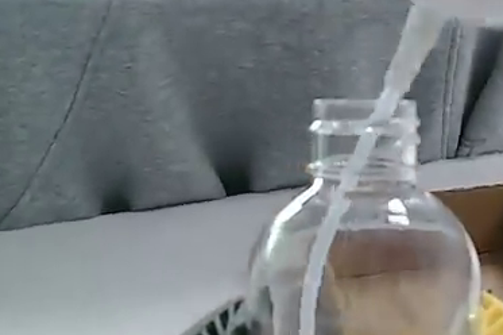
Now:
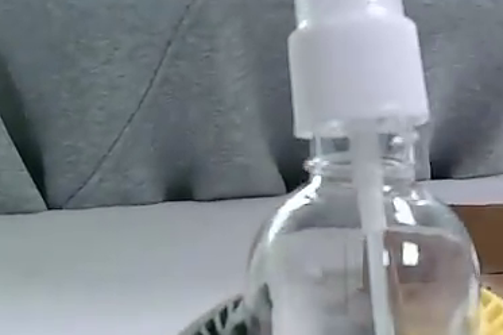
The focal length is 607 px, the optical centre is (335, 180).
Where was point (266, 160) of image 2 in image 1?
[202, 165]
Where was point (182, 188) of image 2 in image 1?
[118, 200]
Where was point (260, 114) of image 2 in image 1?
[191, 120]
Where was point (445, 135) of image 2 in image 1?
hidden
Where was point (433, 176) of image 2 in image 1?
hidden
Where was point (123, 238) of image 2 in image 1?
[59, 257]
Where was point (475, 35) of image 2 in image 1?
[398, 27]
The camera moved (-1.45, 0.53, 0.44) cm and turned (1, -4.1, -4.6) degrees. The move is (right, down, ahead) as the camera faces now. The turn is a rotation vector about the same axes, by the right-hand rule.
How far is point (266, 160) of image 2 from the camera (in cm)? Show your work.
Match in image 1: (202, 165)
Lens distortion: small
With the camera's turn undone = (202, 165) rotated by (-1, 4.1, 4.6) degrees = (248, 167)
Disparity in x = 248 - 266 = -18 px
Pixels from centre = 248 - 335 = -87 px
Depth = (focal length * move right - pixels from centre * move ahead) / disparity = (607 * (-1.45) - (-87) * 0.44) / (-18) = (-880.15 - (-38.28)) / (-18) = -841.87 / (-18) = 46.8 cm
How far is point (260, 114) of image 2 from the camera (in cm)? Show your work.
Match in image 1: (191, 120)
Lens distortion: small
With the camera's turn undone = (191, 120) rotated by (-1, 4.1, 4.6) degrees = (241, 122)
Disparity in x = 241 - 260 = -19 px
Pixels from centre = 241 - 335 = -94 px
Depth = (focal length * move right - pixels from centre * move ahead) / disparity = (607 * (-1.45) - (-94) * 0.44) / (-19) = (-880.15 - (-41.36)) / (-19) = -838.79 / (-19) = 44.1 cm
